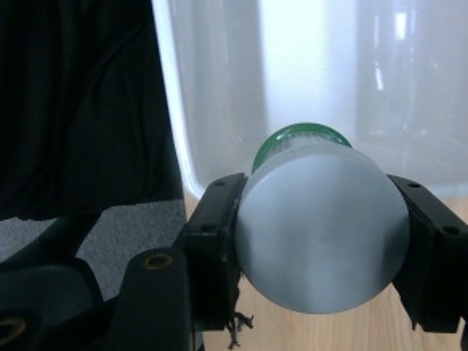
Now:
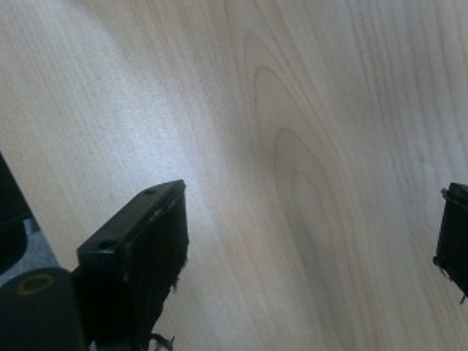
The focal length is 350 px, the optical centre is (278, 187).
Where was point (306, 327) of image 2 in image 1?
[305, 333]
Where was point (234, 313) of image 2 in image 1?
[272, 317]
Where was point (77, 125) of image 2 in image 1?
hidden
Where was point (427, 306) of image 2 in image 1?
[367, 338]
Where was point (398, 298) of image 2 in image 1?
[354, 331]
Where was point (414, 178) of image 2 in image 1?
hidden
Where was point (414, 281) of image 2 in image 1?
[364, 324]
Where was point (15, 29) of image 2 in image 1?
[215, 165]
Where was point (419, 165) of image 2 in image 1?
hidden
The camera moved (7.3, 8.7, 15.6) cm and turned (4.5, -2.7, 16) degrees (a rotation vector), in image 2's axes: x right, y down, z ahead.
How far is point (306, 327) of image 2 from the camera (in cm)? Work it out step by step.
Same point in image 1: (305, 333)
Lens distortion: small
Corrected for the turn = (305, 333) rotated by (-4.5, 2.7, -16) degrees = (368, 351)
Disparity in x = 368 - 306 = 62 px
Pixels from centre = 368 - 278 = 90 px
Depth = (focal length · move right - pixels from centre · move ahead) / disparity = (350 · 7.3 - 90 · 15.6) / 62 = (2555 - 1404) / 62 = 1151 / 62 = 18.6 cm
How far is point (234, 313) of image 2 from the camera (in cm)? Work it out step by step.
Same point in image 1: (272, 317)
Lens distortion: small
Corrected for the turn = (272, 317) rotated by (-4.5, 2.7, -16) degrees = (330, 343)
Disparity in x = 330 - 234 = 96 px
Pixels from centre = 330 - 278 = 52 px
Depth = (focal length · move right - pixels from centre · move ahead) / disparity = (350 · 7.3 - 52 · 15.6) / 96 = (2555 - 811.2) / 96 = 1743.8 / 96 = 18.2 cm
